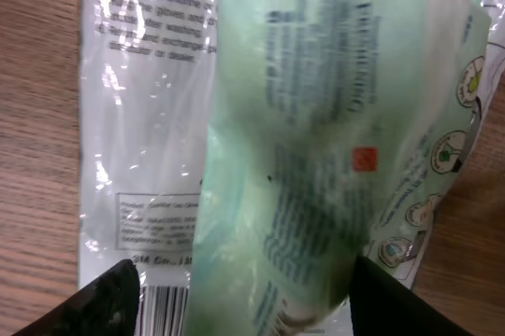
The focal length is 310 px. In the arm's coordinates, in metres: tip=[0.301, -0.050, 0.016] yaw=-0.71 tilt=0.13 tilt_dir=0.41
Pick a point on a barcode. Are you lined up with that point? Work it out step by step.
Barcode: at (160, 322)
Where the gripper would land: (239, 226)
Gap right in the image ≈ -0.032 m
Gap up in the image ≈ -0.037 m
Image right, in the arm's axes = (cos(yaw), sin(yaw)) = (cos(-0.71), sin(-0.71)) = (0.758, -0.652)
Image up, in the arm's axes = (-sin(yaw), cos(yaw)) = (0.652, 0.758)
Move = gap right · image right + gap up · image up = -0.032 · (0.758, -0.652) + (-0.037) · (0.652, 0.758) = (-0.048, -0.007) m
Target = tip + move = (0.301, -0.050) + (-0.048, -0.007) = (0.253, -0.057) m
Length of the move = √((-0.048)² + (-0.007)²) = 0.049 m
Lined up (within 0.02 m)? 0.049 ≥ 0.02, so no
